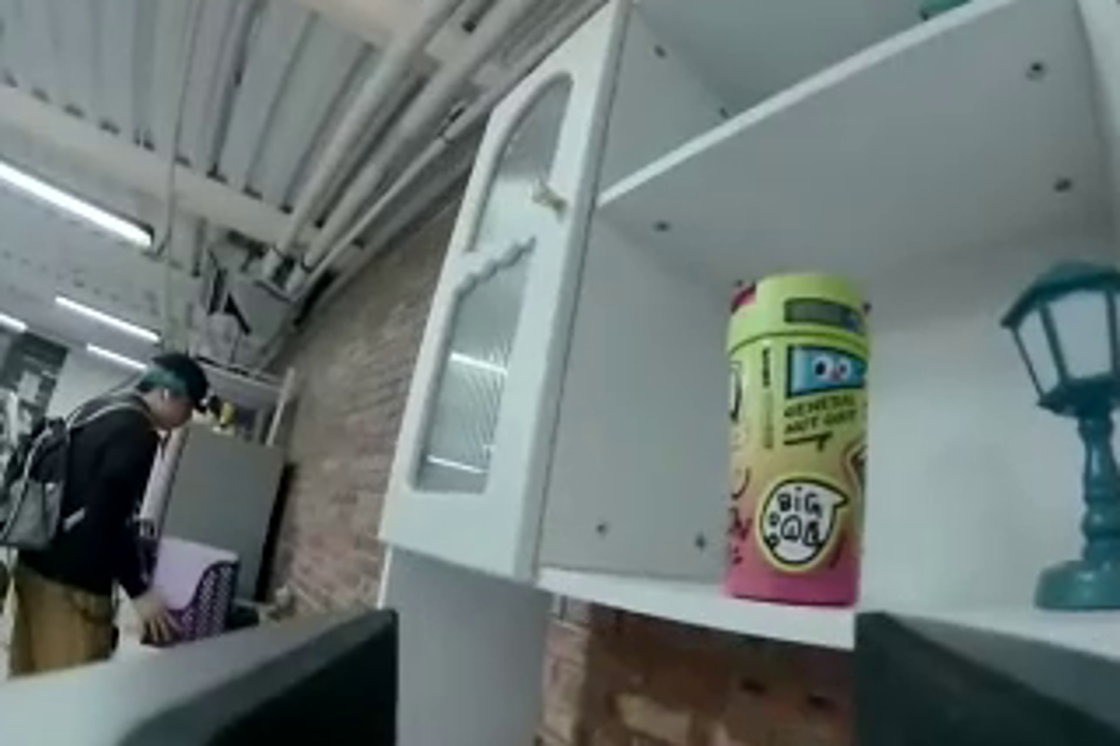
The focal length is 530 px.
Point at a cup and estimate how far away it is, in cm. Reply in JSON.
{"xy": [796, 443], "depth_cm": 25.0}
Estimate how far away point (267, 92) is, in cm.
207.6
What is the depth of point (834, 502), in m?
0.24
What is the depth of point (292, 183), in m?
2.74
